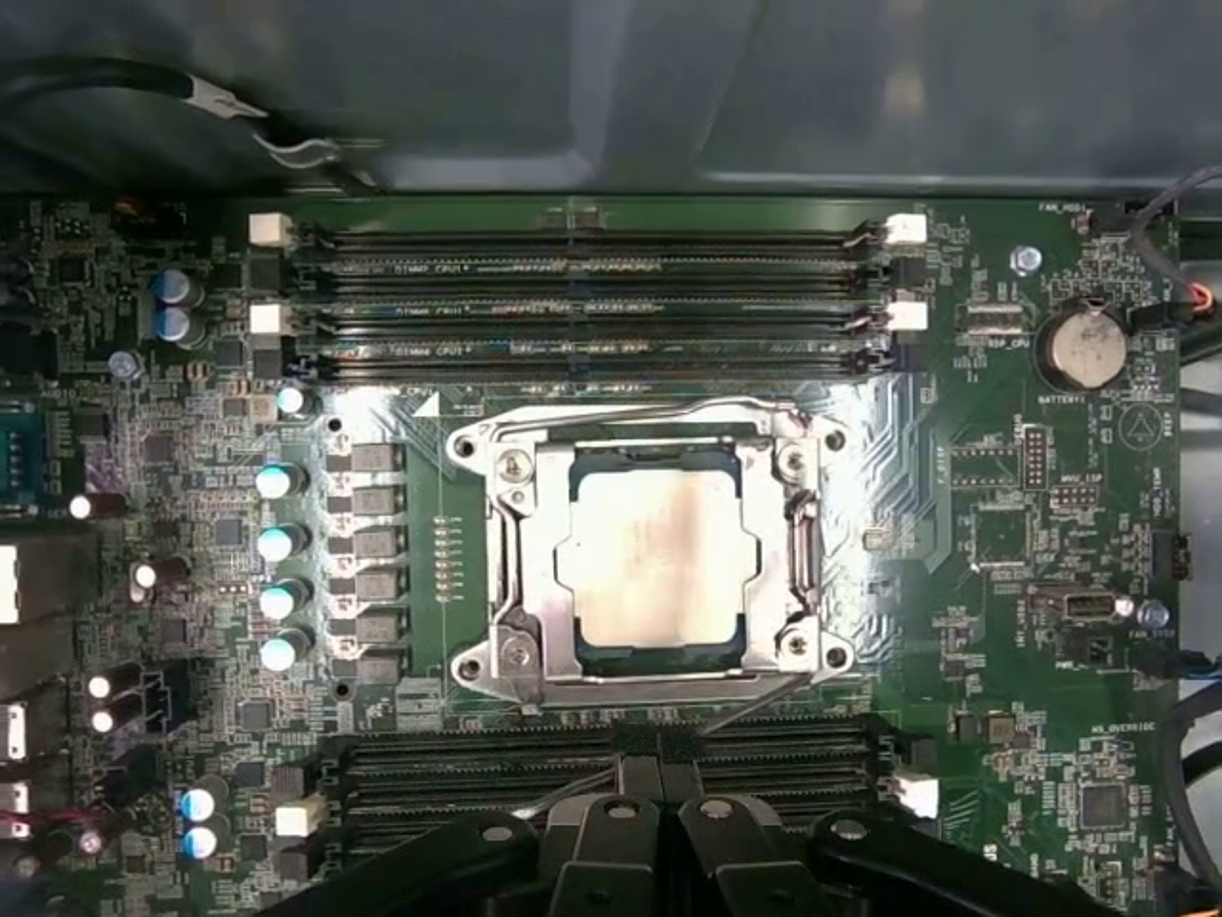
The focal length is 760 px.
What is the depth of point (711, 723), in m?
0.195
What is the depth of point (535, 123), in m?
0.161
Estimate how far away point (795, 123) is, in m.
0.156
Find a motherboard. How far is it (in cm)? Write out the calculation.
Position in the image: (405, 501)
Edge pixels: (595, 197), (595, 774)
Apparent span = 774 − 197 = 577 px
Real span ≈ 14.7 cm
Distance from the camera = focal length × real span / apparent span = 760 × 14.7 / 577 = 19.4 cm
